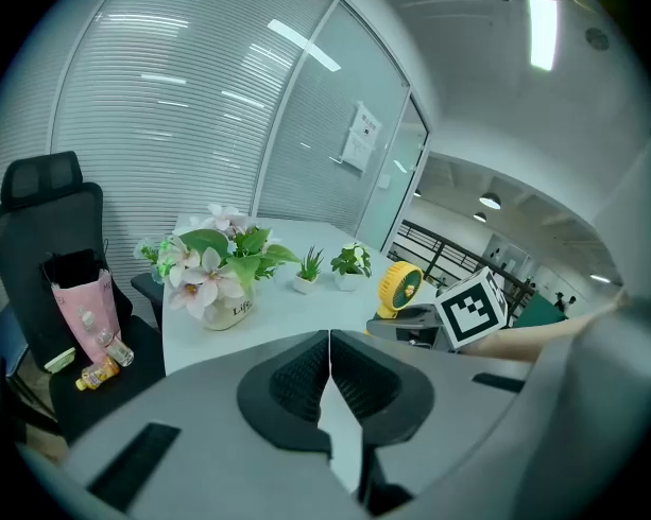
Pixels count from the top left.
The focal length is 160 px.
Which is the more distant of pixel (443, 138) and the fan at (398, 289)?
pixel (443, 138)
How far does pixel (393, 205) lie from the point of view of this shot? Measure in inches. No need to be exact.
79 in
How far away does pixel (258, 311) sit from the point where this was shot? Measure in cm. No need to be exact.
31 cm
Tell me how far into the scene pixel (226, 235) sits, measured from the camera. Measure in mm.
218 mm
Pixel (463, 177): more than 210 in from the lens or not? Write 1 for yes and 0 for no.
0
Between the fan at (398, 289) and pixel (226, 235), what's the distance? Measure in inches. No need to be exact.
11 in
